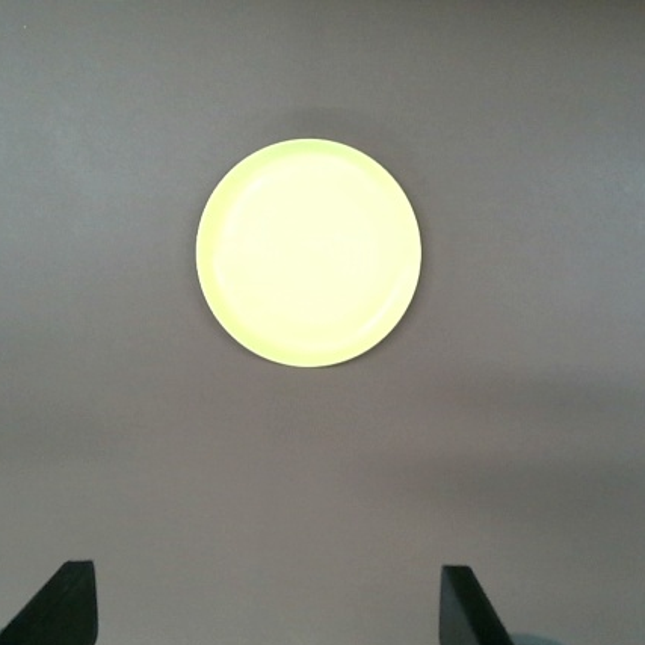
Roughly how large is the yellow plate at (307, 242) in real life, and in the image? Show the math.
True size ≈ 18.8 cm
Edges: (308, 139), (308, 366)
Apparent size = 366 - 139 = 227 px
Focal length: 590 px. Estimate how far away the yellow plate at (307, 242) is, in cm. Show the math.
Distance from the camera = focal length × true size / apparent size = 590 × 18.8 / 227 = 48.9 cm
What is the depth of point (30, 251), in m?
0.51
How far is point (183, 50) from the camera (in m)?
0.48
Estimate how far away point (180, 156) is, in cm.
49.2
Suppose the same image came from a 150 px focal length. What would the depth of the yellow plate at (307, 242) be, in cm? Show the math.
Distance from the camera = focal length × true size / apparent size = 150 × 18.8 / 227 = 12.4 cm
